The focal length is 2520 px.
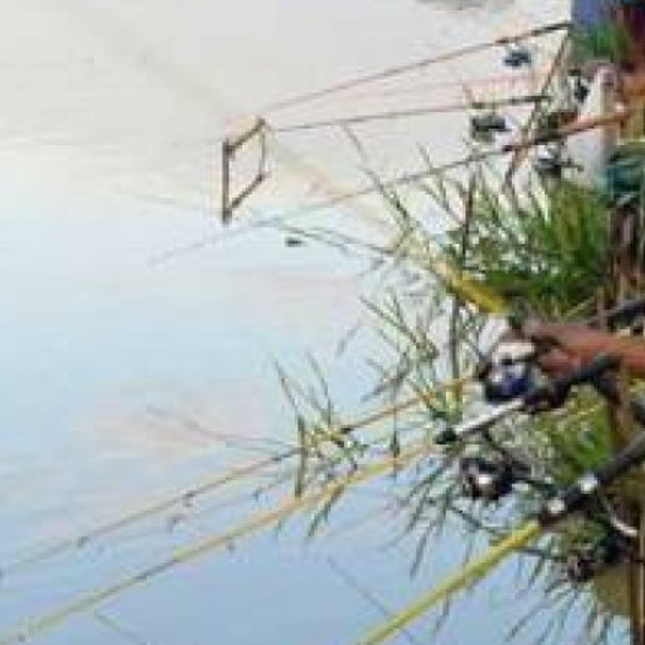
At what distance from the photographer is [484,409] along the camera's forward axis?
6.32 m

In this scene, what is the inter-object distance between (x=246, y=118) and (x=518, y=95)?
1.37 metres

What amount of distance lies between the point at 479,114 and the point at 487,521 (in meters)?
5.04

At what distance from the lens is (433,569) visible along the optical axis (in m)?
5.36

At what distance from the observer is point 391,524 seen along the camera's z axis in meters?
5.64

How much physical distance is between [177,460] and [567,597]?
1.18 metres

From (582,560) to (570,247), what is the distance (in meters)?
1.85

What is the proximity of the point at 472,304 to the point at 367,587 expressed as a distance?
2.04 m

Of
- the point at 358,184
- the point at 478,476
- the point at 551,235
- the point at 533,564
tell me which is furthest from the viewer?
the point at 358,184

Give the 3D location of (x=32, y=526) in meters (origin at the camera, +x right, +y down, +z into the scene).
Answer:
(-0.63, 0.44, 5.55)

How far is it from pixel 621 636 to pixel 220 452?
1384 mm

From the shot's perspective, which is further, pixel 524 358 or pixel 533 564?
pixel 533 564

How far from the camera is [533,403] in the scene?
3.60m

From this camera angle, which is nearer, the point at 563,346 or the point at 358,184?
the point at 563,346

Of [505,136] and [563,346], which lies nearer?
[563,346]

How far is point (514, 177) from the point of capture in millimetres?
8685

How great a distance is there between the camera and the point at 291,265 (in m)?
8.16

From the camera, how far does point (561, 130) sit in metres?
8.01

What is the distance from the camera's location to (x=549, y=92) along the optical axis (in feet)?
33.3

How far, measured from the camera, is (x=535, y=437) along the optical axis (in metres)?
5.87

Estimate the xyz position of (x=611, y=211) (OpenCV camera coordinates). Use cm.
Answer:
(78, -30, 675)

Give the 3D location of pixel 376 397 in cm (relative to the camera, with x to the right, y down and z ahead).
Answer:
(14, 20, 662)

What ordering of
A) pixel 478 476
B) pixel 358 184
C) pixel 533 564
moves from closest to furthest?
pixel 478 476
pixel 533 564
pixel 358 184
